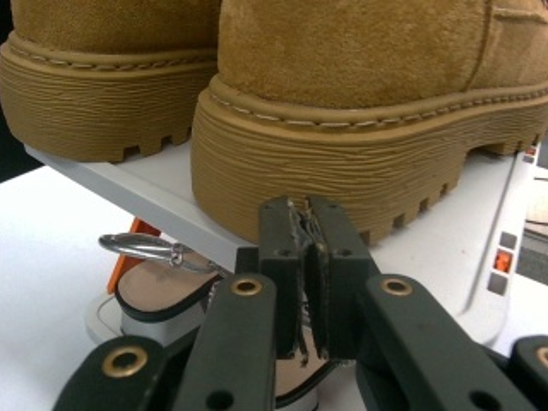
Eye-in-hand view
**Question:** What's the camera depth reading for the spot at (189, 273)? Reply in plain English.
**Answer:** 270 millimeters, roughly.

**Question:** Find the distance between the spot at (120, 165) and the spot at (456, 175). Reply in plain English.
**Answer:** About 147 millimeters apart.

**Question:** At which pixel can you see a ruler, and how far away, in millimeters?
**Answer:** The camera can't see the ruler from here.

